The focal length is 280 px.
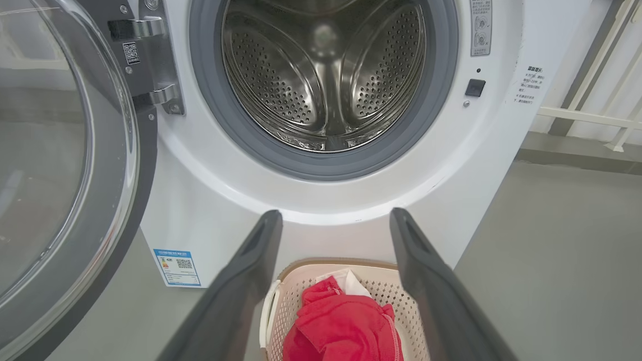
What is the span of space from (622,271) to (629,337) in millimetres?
319

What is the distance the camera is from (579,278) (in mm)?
779

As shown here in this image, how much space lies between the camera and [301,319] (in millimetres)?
478

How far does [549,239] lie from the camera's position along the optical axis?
0.91 meters

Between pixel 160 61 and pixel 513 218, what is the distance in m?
1.17

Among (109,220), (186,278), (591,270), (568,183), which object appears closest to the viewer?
(109,220)

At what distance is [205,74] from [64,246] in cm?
24.6

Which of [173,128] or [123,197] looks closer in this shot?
[123,197]

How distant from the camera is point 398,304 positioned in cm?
53.9

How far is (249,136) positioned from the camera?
0.43m

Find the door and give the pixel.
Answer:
[60, 162]

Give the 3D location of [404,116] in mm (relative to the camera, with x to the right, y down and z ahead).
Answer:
(129, -98, 418)

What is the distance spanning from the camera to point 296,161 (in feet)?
1.48

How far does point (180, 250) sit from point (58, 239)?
0.27 metres

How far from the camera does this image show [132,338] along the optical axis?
0.49 meters

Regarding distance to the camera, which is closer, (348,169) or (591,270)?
(348,169)

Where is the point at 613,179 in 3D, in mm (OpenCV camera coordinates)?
(1642, -8, 1381)

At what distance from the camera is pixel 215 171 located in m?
0.44
